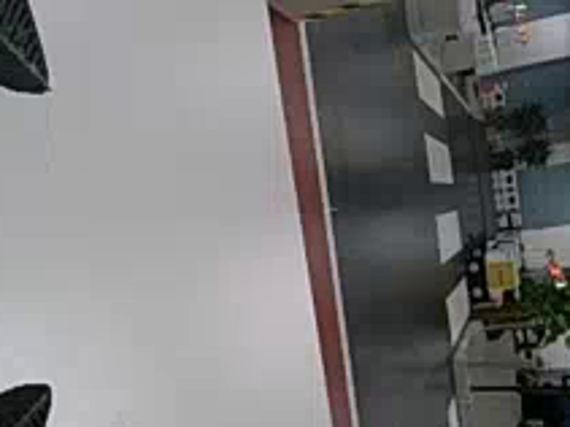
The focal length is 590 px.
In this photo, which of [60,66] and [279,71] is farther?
[279,71]

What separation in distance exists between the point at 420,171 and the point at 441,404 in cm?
229.7

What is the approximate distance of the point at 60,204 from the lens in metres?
0.302

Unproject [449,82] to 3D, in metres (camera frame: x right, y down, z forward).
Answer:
(2.517, -1.999, 9.052)

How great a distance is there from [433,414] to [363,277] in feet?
6.968

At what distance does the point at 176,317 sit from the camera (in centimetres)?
38.3

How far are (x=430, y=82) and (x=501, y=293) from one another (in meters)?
3.252

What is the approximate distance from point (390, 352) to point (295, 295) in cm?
367.4

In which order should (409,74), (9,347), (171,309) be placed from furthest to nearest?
(409,74) > (171,309) > (9,347)

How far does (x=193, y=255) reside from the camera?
41.2cm

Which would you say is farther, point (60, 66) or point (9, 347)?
point (60, 66)

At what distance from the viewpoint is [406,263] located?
4.865 meters

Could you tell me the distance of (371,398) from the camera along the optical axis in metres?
3.520

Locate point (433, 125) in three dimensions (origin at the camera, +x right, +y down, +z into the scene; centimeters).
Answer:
(181.3, -106.9, 721.9)

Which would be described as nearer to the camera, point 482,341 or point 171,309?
point 171,309

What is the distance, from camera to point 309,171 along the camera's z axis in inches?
119.92

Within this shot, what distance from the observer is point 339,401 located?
9.797ft

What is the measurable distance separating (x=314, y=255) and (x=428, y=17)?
482.1cm

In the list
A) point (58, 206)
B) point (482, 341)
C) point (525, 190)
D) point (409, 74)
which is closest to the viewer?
point (58, 206)

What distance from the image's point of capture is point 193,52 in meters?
0.452

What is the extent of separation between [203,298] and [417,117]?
243.60 inches

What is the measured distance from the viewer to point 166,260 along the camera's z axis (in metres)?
0.381

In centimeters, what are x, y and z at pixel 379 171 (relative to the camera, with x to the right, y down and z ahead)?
(70.6, -31.1, 441.4)
